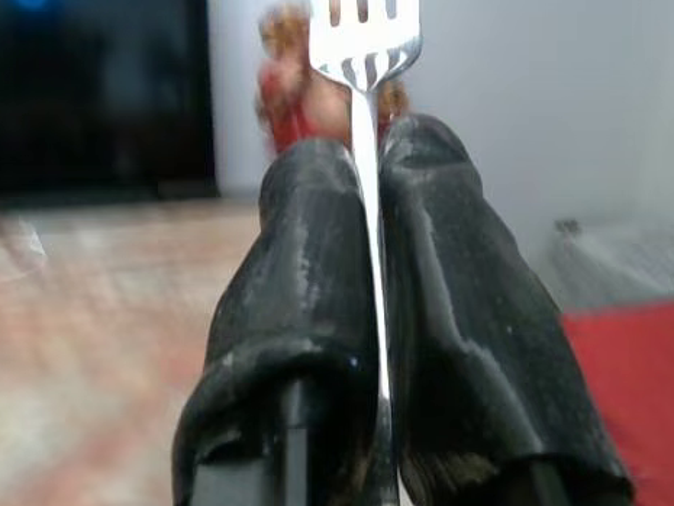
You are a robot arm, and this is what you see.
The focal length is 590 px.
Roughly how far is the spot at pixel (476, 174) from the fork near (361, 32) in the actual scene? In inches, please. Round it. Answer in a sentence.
A straight line from the spot at pixel (476, 174) to the fork near (361, 32) would be 2 in long.
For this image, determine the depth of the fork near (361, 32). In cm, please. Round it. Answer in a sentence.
Seen from the camera, the fork near (361, 32) lies at a depth of 11 cm.
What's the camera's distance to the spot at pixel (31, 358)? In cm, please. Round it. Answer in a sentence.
The range from the camera to the spot at pixel (31, 358) is 47 cm.
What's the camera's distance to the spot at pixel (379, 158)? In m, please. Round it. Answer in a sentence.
The range from the camera to the spot at pixel (379, 158) is 0.10 m.
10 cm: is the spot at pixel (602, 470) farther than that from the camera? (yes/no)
no
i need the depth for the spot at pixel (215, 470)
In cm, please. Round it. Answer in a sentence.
From where the picture was taken, the spot at pixel (215, 470) is about 7 cm away.
